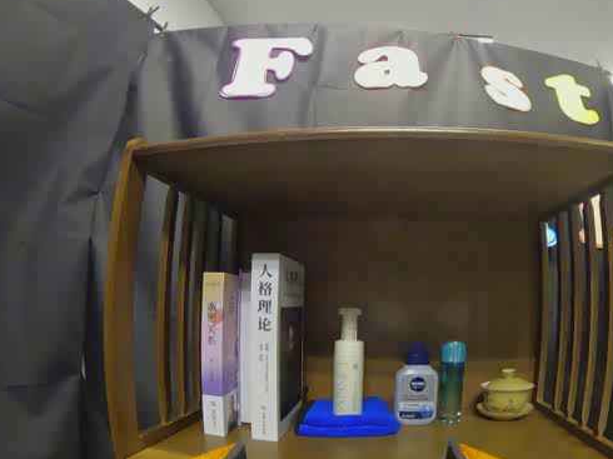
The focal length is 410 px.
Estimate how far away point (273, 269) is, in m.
0.515
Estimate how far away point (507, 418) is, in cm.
59.8
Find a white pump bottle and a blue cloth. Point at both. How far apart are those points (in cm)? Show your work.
White pump bottle: at (350, 348), depth: about 61.9 cm
Blue cloth: at (323, 423), depth: about 55.6 cm
Offset in the image plane: about 12.3 cm
Depth offset = 61.9 - 55.6 = 6.3 cm
Distance = sqrt(offset in the image plane^2 + depth offset^2) = sqrt(12.3^2 + 6.3^2) = 13.8 cm
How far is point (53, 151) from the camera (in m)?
0.758
